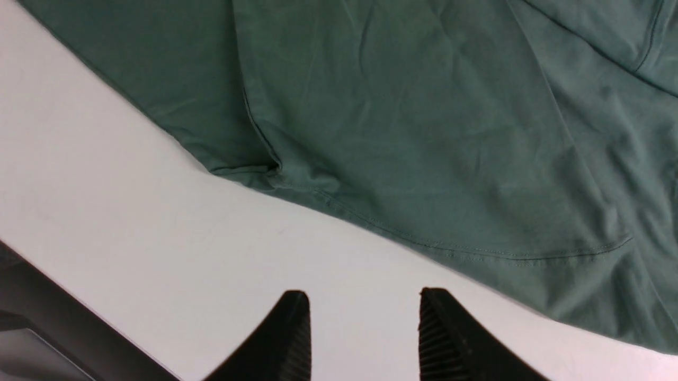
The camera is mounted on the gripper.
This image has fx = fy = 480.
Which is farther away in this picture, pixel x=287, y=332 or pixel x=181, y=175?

Pixel x=181, y=175

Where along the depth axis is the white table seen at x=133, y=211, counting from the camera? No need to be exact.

329 millimeters

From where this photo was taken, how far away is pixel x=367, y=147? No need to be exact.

326 millimeters

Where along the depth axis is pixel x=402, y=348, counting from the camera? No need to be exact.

318 millimeters

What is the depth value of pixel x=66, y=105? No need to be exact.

334 millimeters

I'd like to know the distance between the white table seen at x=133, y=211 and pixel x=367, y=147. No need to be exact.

165 millimeters

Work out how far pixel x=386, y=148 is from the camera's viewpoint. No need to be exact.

326 millimeters

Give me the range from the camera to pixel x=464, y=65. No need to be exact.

331 millimeters

